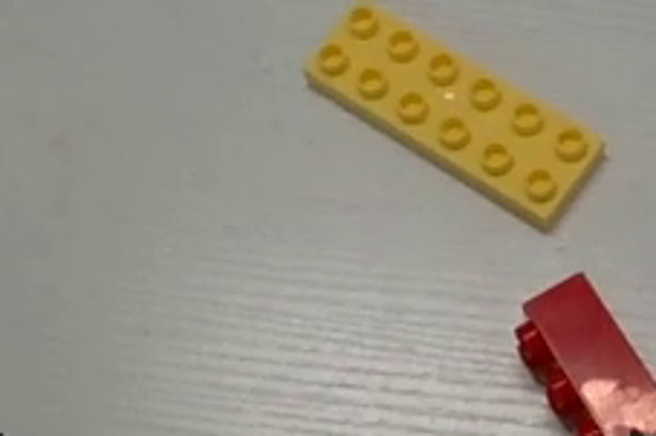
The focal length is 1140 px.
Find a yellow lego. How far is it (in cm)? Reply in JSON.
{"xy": [486, 131], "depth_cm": 34.9}
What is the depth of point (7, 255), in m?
0.38
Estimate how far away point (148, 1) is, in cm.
39.5
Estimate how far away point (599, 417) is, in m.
0.30
